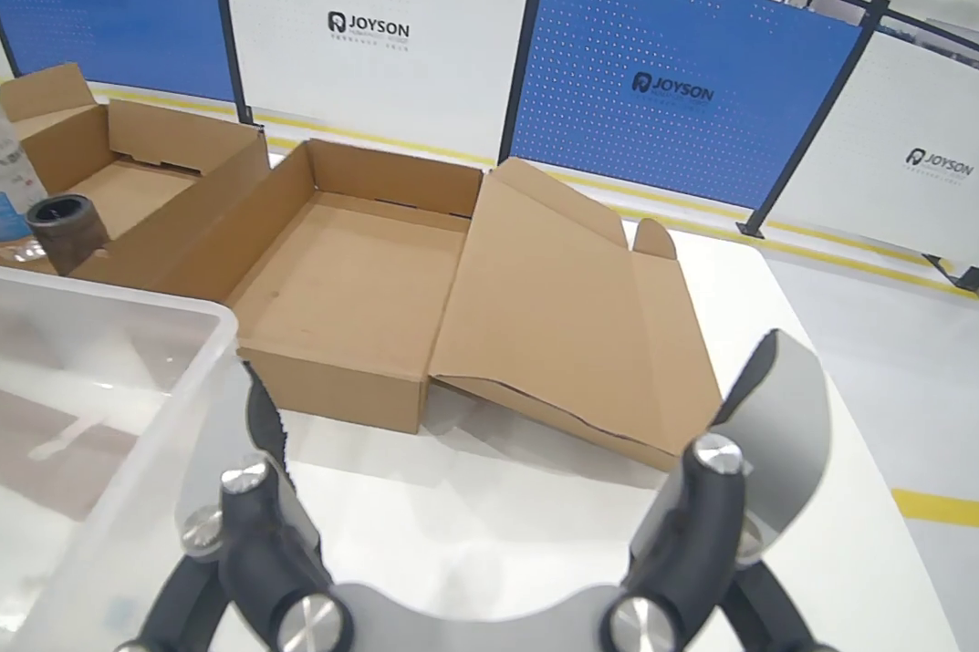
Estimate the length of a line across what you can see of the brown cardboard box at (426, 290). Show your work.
Actual size ~ 48.7 cm
Opposite edges: (187, 255), (699, 330)
Size in the image = sqrt((699 - 187)**2 + (330 - 255)**2) = 517 px
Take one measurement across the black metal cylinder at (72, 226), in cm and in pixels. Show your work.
Actual size ~ 5.1 cm
Opposite edges: (41, 245), (97, 212)
Size in the image = sqrt((97 - 41)**2 + (245 - 212)**2) = 65 px
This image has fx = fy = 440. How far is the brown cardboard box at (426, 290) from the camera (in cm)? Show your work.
Depth = focal length * actual size / size in the image = 440 * 48.7 / 517 = 41.4 cm
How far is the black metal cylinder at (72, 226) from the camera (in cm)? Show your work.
Depth = focal length * actual size / size in the image = 440 * 5.1 / 65 = 34.5 cm
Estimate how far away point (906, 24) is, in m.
1.67
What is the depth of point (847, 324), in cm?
185.9
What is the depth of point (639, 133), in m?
2.20
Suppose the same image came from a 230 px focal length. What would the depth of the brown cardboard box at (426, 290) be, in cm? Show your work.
Depth = focal length * actual size / size in the image = 230 * 48.7 / 517 = 21.7 cm
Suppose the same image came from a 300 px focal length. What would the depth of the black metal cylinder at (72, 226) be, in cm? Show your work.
Depth = focal length * actual size / size in the image = 300 * 5.1 / 65 = 23.5 cm
